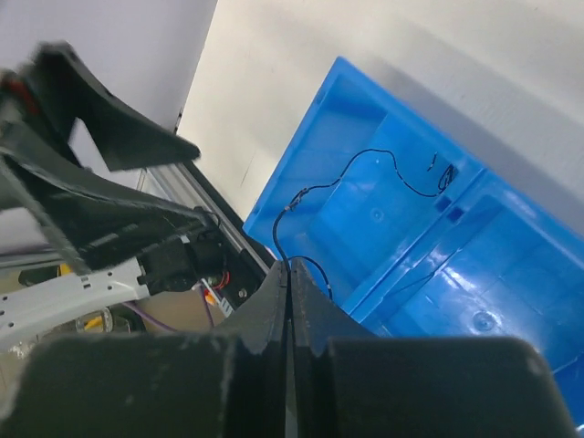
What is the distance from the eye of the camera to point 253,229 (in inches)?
15.52

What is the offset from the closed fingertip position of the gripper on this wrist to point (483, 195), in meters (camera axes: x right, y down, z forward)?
(0.127, -0.036, 0.083)

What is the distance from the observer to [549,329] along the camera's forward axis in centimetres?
30.5

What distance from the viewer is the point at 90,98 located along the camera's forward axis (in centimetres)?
25.1

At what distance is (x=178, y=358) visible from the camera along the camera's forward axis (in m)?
0.032

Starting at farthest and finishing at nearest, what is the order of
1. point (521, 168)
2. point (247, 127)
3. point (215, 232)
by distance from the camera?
point (215, 232), point (247, 127), point (521, 168)

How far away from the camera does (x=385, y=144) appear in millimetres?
389

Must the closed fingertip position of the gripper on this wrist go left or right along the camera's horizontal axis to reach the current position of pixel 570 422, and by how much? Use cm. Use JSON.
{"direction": "right", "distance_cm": 2.4}

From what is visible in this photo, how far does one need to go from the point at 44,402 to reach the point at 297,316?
0.208ft

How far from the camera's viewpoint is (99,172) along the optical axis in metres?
0.706

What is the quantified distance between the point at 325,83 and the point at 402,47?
12.5 centimetres

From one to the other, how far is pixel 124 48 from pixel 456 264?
60.6cm

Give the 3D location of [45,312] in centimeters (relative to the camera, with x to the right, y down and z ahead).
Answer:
(-29.7, 10.6, 42.1)

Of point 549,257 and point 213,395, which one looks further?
point 549,257

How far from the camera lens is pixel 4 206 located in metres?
0.217

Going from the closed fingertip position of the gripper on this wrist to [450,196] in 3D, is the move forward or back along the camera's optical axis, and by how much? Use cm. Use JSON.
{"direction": "forward", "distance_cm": 9.7}

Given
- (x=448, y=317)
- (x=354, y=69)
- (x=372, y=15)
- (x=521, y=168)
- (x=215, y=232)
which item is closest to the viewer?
(x=354, y=69)

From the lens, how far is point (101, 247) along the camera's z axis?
22.2cm

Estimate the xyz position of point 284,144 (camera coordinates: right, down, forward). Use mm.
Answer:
(-12, -110, 494)

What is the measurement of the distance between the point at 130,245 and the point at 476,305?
0.313 metres

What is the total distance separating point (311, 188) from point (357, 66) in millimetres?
151

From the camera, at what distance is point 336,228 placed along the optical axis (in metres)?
0.445

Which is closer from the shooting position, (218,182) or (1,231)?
(218,182)

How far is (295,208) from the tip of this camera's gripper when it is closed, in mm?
269

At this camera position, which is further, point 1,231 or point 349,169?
point 1,231

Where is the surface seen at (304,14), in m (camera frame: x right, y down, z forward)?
(0.014, -0.267, 0.449)

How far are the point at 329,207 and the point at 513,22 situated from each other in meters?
0.254
